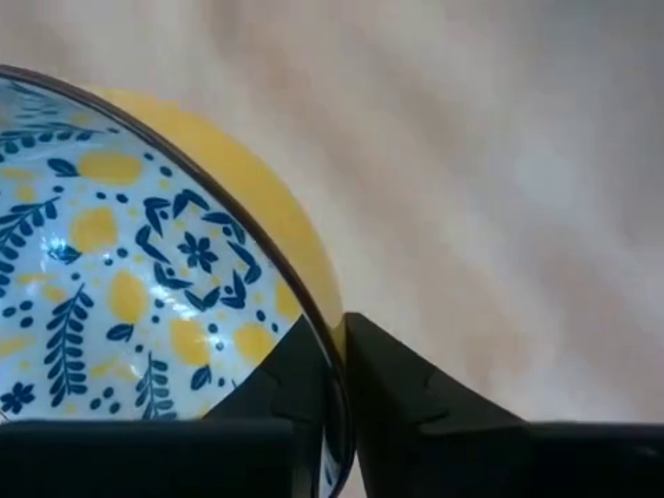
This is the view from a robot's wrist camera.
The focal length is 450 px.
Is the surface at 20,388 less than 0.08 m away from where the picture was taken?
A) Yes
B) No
B) No
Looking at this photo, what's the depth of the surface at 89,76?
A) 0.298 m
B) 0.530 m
A) 0.298 m
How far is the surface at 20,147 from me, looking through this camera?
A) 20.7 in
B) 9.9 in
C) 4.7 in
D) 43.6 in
C) 4.7 in
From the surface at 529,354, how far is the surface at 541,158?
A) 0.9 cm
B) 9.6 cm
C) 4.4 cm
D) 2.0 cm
B) 9.6 cm
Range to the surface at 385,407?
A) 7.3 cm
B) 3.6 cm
A) 7.3 cm
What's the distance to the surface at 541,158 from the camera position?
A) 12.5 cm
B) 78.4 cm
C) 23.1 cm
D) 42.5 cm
C) 23.1 cm
